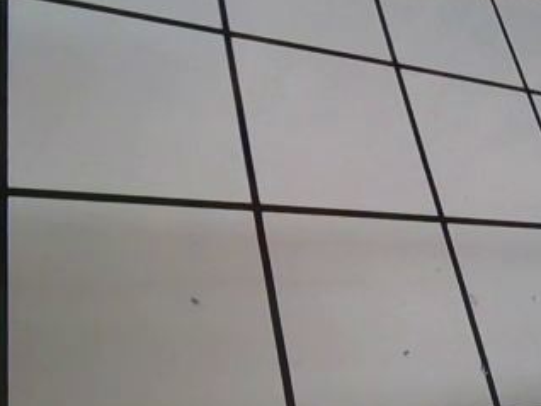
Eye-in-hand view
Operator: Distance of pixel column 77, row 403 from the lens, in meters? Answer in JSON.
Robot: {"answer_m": 0.225}
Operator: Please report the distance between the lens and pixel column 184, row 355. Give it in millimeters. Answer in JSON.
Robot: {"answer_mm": 247}
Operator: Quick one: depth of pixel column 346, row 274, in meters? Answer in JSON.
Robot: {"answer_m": 0.294}
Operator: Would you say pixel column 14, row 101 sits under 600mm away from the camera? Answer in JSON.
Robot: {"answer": true}
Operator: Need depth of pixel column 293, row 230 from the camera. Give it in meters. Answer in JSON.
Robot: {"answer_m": 0.295}
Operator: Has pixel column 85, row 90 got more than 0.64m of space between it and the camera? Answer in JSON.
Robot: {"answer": false}
